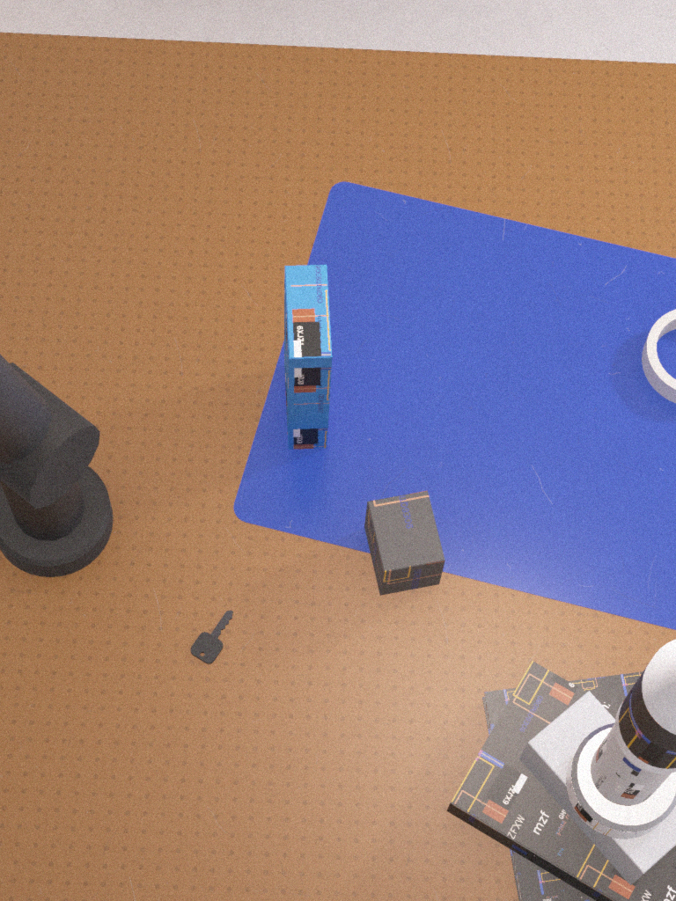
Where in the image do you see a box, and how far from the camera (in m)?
(404, 543), 1.428 m

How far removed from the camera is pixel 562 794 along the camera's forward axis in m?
1.327

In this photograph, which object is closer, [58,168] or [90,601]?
[90,601]

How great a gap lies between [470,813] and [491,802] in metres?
0.020

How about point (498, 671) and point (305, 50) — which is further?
point (305, 50)

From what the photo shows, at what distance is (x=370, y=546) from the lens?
4.859 feet

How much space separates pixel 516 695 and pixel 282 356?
398mm

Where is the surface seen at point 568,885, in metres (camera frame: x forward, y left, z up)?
(1.357, -0.188, -0.356)

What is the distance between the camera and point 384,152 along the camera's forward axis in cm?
166.7

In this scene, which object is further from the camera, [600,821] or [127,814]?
[127,814]

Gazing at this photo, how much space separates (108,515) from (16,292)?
0.869ft

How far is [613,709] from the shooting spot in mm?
1387

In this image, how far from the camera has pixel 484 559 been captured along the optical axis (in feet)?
4.887

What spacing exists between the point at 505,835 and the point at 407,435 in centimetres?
38.7

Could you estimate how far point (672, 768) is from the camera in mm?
1126

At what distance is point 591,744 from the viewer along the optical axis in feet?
4.207

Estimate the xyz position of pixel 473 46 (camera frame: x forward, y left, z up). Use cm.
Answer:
(247.8, -20.2, 60.3)

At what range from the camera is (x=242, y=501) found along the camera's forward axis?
150.6 cm
